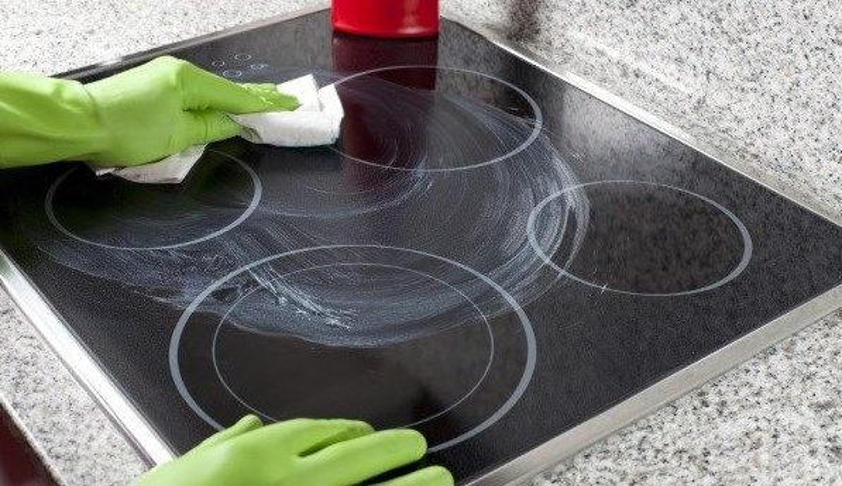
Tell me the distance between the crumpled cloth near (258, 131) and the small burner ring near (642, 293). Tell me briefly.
Just about 12.0 inches.
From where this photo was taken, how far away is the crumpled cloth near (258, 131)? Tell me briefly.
Close to 45.1 inches.
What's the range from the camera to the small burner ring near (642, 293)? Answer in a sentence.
It's roughly 39.6 inches from the lens.
